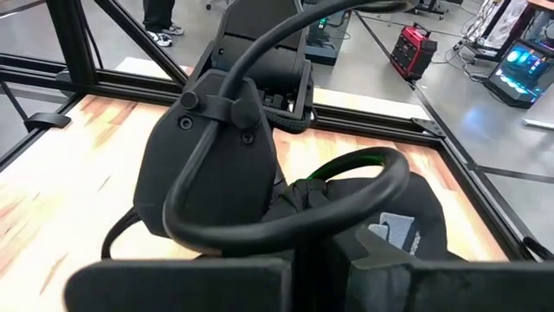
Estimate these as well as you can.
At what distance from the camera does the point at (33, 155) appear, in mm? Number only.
416
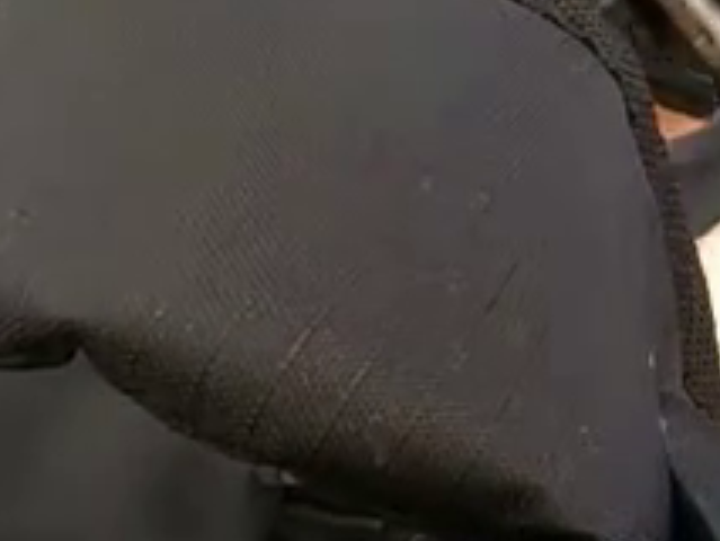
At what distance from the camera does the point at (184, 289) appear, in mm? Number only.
82
